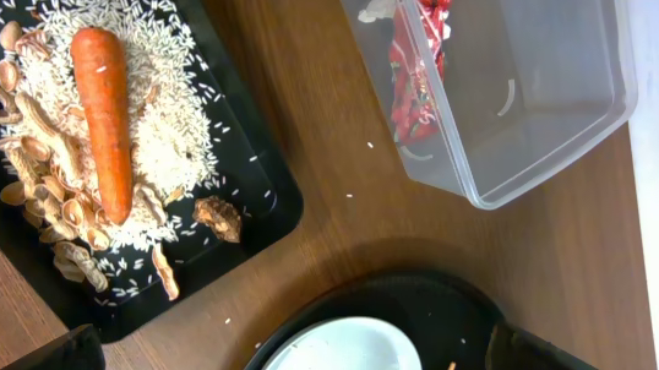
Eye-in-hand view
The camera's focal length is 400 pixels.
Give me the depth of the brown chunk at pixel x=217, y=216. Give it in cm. 30.7
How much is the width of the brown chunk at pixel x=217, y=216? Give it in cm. 2.6
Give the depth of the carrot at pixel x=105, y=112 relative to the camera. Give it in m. 0.262
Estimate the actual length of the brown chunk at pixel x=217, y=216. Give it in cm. 4.2
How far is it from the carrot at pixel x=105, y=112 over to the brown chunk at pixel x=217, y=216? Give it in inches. 4.2
